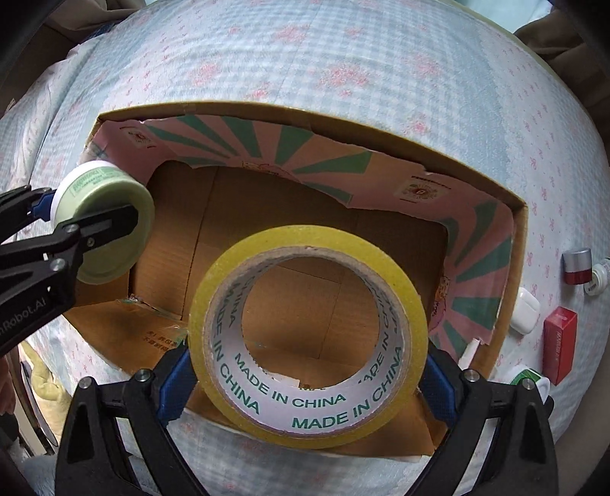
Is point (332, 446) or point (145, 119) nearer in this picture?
point (332, 446)

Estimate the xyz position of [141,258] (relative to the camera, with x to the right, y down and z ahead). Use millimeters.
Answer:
(-174, -3, 205)

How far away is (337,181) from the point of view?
0.149 m

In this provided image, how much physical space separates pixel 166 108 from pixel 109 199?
0.218 feet

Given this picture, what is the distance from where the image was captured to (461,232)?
15.3cm

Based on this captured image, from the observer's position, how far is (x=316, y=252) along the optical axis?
0.079 metres

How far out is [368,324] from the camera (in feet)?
0.627

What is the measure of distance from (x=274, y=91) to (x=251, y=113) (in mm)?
133

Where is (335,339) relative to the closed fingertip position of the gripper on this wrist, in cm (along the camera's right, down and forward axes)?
(2.5, 3.1, 6.5)

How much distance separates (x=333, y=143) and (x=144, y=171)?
7.59 inches

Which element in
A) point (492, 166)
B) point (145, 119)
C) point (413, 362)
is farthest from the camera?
point (492, 166)

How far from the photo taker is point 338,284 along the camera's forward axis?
0.633 feet

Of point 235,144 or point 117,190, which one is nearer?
point 117,190

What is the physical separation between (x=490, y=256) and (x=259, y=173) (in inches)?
7.47

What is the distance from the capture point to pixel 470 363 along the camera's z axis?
0.103m

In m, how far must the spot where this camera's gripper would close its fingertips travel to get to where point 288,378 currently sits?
0.053

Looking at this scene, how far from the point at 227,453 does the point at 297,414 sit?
0.216 meters

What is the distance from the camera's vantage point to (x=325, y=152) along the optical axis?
0.391 feet

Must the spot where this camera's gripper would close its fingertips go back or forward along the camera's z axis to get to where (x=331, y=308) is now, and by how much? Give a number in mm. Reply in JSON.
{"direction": "forward", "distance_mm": 65}

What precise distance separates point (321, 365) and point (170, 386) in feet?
0.446

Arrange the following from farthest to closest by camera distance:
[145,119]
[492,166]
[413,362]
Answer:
1. [492,166]
2. [145,119]
3. [413,362]

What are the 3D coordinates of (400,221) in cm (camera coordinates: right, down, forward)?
(8.0, -3.3, 18.2)

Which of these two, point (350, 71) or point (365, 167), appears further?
point (350, 71)

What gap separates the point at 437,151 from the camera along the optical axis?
90 mm

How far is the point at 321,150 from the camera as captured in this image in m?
0.118

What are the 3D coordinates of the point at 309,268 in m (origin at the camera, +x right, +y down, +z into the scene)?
(0.004, 0.006, 0.194)

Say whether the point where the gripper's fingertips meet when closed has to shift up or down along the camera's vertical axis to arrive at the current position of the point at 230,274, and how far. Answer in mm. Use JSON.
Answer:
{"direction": "up", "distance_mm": 32}
